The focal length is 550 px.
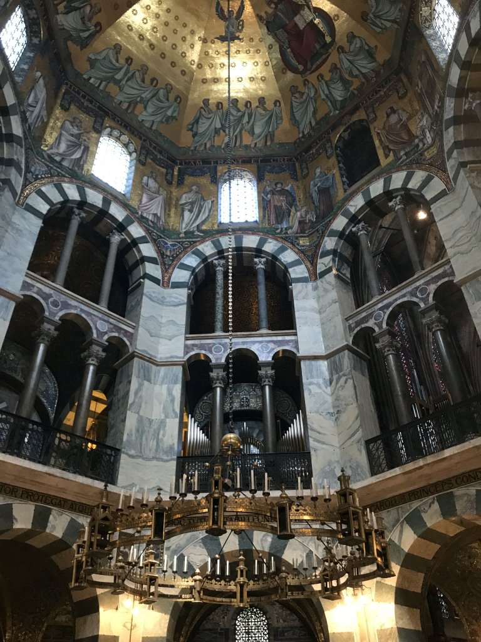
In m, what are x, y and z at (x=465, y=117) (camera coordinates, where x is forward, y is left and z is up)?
(11.14, -4.57, 4.14)

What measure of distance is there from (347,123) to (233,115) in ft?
11.2

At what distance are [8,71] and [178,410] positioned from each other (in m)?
7.69

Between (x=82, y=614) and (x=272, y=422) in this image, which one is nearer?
(x=82, y=614)

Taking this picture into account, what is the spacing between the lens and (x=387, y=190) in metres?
12.7

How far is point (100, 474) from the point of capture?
31.0 ft

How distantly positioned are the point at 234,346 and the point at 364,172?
588 centimetres

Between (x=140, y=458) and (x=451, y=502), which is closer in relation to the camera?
(x=451, y=502)

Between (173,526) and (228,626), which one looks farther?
(228,626)

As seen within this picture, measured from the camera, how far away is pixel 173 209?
14938 millimetres

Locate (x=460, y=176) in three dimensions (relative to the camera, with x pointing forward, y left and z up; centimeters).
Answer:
(1094, -439, 288)

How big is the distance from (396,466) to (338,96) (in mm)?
10242

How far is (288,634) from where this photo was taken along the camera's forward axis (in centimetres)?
1091

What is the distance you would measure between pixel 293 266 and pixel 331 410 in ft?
13.6

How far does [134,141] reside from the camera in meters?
15.1

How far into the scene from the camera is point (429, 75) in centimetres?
1220

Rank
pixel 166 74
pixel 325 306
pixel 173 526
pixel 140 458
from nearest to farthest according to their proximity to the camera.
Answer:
1. pixel 173 526
2. pixel 140 458
3. pixel 325 306
4. pixel 166 74

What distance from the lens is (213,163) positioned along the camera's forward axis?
15.9m

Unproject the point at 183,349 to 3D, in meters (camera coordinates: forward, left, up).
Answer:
(11.88, 1.23, -0.62)

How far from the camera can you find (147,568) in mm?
6801

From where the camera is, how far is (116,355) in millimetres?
13102

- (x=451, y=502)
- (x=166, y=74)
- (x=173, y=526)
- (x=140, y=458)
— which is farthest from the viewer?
(x=166, y=74)

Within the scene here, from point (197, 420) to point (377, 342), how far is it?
5002 millimetres
